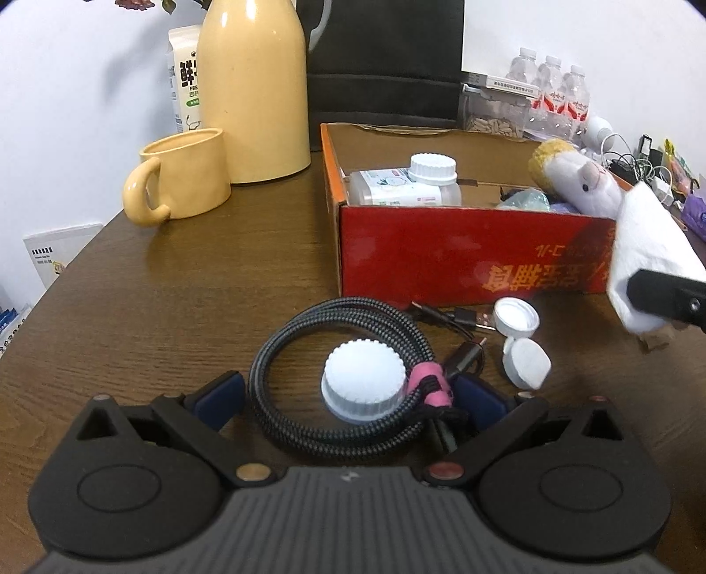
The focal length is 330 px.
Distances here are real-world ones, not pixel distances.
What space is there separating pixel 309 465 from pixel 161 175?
11.18 inches

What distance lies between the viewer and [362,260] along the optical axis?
16.7 cm

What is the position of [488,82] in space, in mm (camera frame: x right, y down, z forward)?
(191, -294, 360)

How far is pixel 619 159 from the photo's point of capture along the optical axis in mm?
506

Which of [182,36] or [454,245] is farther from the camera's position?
[182,36]

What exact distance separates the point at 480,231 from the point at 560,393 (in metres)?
0.099

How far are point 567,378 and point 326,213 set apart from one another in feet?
0.783

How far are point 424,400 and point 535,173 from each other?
280mm

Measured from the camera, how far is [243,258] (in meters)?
0.240

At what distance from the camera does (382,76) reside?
408mm

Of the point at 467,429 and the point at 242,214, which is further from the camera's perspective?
the point at 242,214

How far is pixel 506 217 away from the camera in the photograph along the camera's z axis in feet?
0.514

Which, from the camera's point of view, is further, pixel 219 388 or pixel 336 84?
pixel 336 84

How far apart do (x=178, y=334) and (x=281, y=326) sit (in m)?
0.065

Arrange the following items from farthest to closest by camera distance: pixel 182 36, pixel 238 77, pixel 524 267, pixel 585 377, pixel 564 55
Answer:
pixel 564 55, pixel 182 36, pixel 238 77, pixel 524 267, pixel 585 377

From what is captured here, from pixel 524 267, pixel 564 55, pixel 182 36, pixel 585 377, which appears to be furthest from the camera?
pixel 564 55

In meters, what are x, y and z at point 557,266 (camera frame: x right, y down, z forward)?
(0.135, -0.018, 0.184)

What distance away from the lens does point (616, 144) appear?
0.494 metres

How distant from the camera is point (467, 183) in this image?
36.7 centimetres

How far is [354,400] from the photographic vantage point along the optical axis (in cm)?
12.9

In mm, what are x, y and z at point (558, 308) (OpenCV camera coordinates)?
(145, 10, 198)

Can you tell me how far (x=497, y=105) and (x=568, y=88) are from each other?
23.9 cm

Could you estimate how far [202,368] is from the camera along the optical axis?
0.526ft
